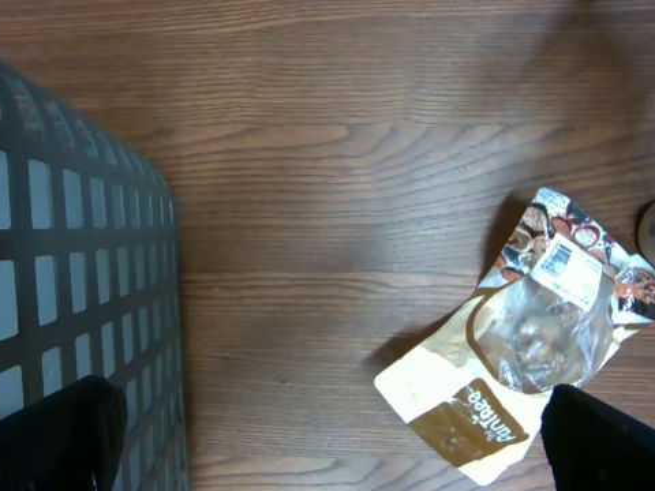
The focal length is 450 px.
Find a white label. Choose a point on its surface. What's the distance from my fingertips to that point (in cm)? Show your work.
Where the fingertips would meet: at (324, 404), depth ≈ 9.5 cm
White label: at (568, 270), depth ≈ 31.8 cm
Ahead = object depth - fingertip depth = 31.8 - 9.5 = 22.3 cm
Right of the fingertips ≈ 17.3 cm
Down from the fingertips ≈ -1.7 cm
Total distance = sqrt(ahead^2 + right^2 + down^2) = sqrt(22.3^2 + 17.3^2 + (-1.7)^2) = 28.3 cm
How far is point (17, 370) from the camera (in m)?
0.14
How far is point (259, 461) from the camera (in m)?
0.39
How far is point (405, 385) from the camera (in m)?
0.33
